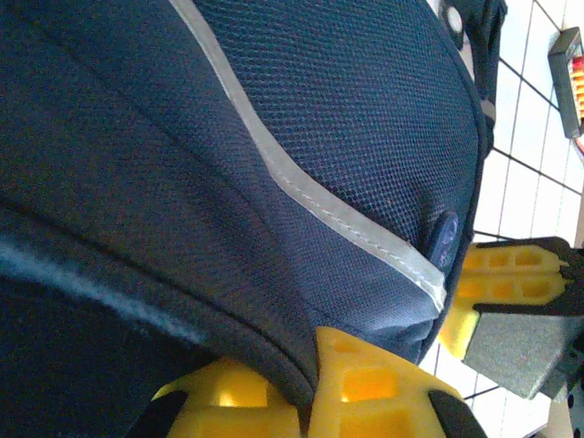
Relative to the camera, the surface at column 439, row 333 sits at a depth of 6.6 inches.
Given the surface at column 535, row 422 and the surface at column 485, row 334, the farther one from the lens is the surface at column 535, row 422.
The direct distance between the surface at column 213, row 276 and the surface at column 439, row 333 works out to 5.5 inches.
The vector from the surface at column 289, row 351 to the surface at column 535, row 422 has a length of 28.5 inches.
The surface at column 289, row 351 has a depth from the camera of 2.7 inches.
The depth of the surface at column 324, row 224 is 4.2 inches.
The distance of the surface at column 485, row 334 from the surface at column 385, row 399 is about 4.5 inches.
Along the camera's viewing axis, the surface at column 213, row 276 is 2.5 inches out.
